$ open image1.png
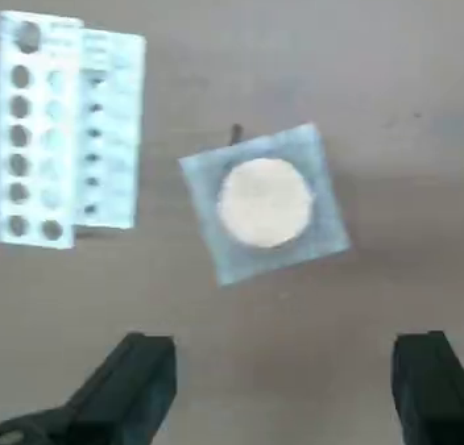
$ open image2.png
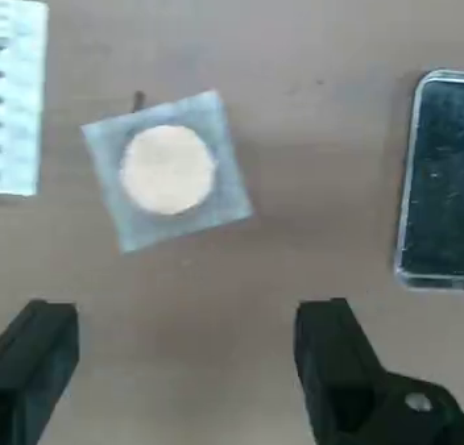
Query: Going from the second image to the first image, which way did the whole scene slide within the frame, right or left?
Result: right
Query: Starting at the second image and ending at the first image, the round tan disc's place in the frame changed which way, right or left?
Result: right
